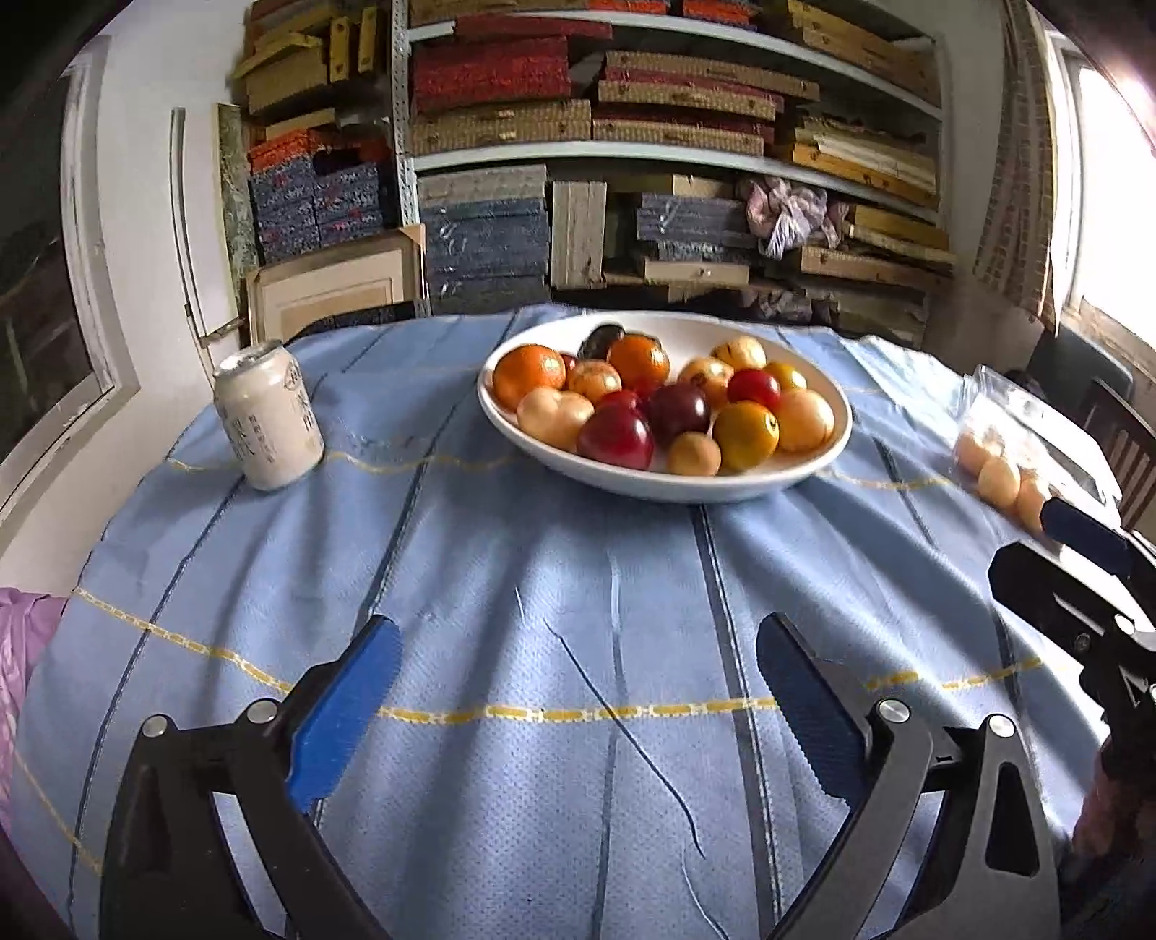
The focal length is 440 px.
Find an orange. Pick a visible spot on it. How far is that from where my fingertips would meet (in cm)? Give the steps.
Where the fingertips would meet: pixel (579, 607), depth ≈ 13.1 cm
Orange: pixel (524, 370), depth ≈ 26.6 cm
Ahead = object depth - fingertip depth = 26.6 - 13.1 = 13.5 cm
Right of the fingertips ≈ -3.4 cm
Down from the fingertips ≈ -11.0 cm
Straight-line distance = sqrt(ahead^2 + right^2 + down^2) = sqrt(13.5^2 + (-3.4)^2 + (-11.0)^2) = 17.7 cm
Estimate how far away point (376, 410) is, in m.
0.326
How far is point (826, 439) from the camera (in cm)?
24.1
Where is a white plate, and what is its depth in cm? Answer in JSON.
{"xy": [684, 334], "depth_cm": 38.0}
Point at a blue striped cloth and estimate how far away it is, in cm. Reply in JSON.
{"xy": [495, 808], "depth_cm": 12.0}
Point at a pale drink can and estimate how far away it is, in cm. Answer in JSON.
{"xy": [259, 386], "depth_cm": 21.2}
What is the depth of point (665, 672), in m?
0.164
